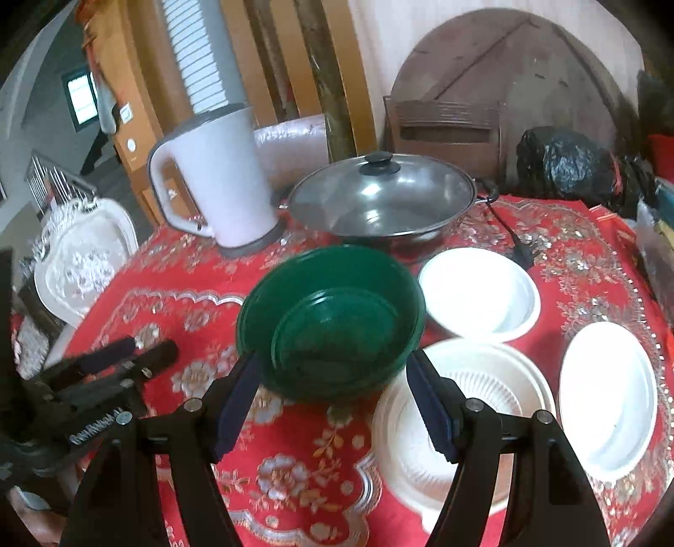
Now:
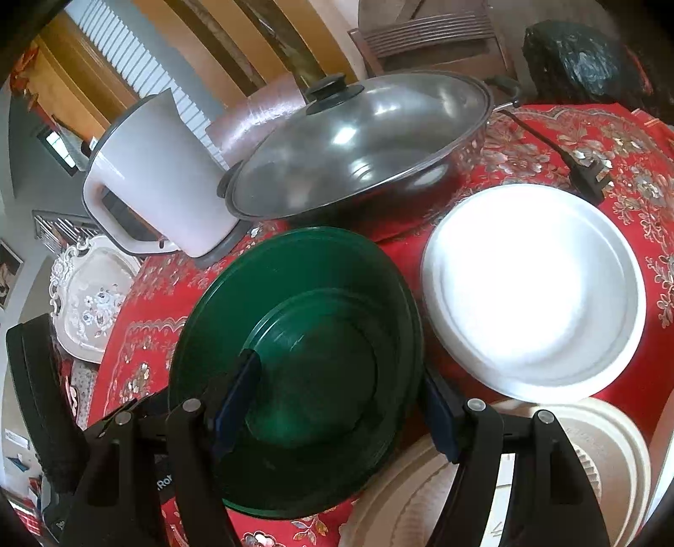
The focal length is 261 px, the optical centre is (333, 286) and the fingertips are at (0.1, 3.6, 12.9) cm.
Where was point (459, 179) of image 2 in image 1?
[442, 240]
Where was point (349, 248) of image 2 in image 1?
[388, 264]
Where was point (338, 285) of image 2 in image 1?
[368, 288]
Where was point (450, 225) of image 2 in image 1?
[434, 264]
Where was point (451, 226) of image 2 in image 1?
[434, 265]
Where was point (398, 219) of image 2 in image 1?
[401, 256]
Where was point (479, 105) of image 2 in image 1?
[467, 196]
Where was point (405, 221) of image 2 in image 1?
[404, 259]
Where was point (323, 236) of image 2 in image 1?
[371, 252]
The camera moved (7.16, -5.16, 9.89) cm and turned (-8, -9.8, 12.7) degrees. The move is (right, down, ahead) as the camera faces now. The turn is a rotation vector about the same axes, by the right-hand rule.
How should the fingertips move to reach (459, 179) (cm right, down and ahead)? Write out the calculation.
Match in image 1: (442, 240)
Lens distortion: too large to triangulate
Estimated depth ≈ 16.1 cm
Right of the camera ≈ 9.0 cm
Down from the camera ≈ -7.7 cm
From the fingertips = (right, down, depth) - fingertips = (9.0, -7.7, 16.1) - (0.1, 3.6, 12.9) = (8.9, -11.3, 3.2) cm
If I closed now, would that point be between the fingertips? no
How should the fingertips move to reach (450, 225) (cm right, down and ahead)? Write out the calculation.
Match in image 1: (434, 264)
Lens distortion: small
With the camera's turn undone = (434, 264) rotated by (8, 9.8, -12.7) degrees = (480, 193)
Parallax in y = 193 - 225 = -32 px
Pixels from centre = 193 - 286 = -93 px
Depth = (focal length * move down - pixels from centre * move ahead) / parallax = (261 * (-5.16) - (-93) * 9.89) / (-32) = (-1346.76 - (-919.77)) / (-32) = -426.99 / (-32) = 13.3 cm
Right of the camera ≈ 6.6 cm
Down from the camera ≈ -3.5 cm
From the fingertips = (right, down, depth) - fingertips = (6.6, -3.5, 13.3) - (0.1, 3.6, 12.9) = (6.5, -7.1, 0.4) cm
If I closed now, would that point be between the fingertips? no
